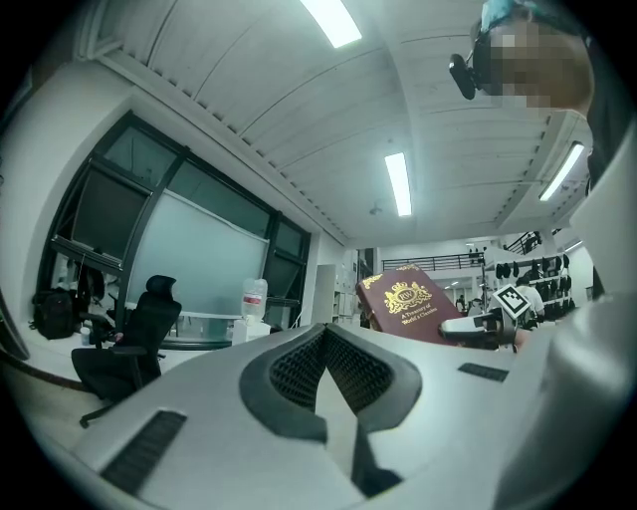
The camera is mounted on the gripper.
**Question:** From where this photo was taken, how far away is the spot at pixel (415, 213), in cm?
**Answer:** 251.5 centimetres.

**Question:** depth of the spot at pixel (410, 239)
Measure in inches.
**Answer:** 124.0 inches.

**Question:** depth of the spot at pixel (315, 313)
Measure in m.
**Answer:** 2.559 metres.

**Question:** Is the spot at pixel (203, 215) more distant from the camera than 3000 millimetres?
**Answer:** No.

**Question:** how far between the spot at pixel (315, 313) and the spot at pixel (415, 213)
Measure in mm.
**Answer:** 2618 millimetres.

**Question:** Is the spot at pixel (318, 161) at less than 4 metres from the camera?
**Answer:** Yes.

